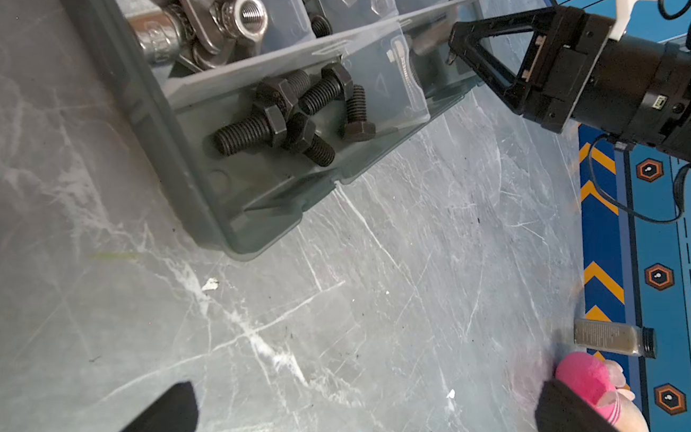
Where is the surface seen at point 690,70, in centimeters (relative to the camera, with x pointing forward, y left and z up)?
(19.3, -20.4, 8.0)

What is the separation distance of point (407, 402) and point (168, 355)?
18.8 cm

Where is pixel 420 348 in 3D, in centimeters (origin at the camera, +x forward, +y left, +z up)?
(30.1, -6.4, -10.4)

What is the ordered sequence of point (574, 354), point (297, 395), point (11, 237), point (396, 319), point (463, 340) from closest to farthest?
1. point (11, 237)
2. point (297, 395)
3. point (396, 319)
4. point (463, 340)
5. point (574, 354)

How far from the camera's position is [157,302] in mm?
171

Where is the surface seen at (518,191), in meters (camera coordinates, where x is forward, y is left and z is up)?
(0.464, -0.234, 0.031)

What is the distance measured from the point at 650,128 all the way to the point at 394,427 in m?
0.260

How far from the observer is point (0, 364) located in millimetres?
137

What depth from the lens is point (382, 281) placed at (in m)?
0.273

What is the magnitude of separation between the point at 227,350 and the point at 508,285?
34.6 cm

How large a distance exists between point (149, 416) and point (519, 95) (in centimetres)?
25.1

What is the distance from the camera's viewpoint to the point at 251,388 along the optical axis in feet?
0.656

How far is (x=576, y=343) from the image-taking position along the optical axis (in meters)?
0.581

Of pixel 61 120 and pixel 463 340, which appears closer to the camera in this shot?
pixel 61 120

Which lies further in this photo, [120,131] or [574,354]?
[574,354]

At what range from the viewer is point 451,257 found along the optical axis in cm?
34.0

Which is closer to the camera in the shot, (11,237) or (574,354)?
(11,237)

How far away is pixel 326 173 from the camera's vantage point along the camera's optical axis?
0.195 metres

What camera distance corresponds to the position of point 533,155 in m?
0.513

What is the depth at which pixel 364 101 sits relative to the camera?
244 millimetres

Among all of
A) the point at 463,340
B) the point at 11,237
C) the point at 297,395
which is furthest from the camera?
the point at 463,340

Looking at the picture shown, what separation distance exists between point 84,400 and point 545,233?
0.556 meters

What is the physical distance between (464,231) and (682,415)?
58.8cm
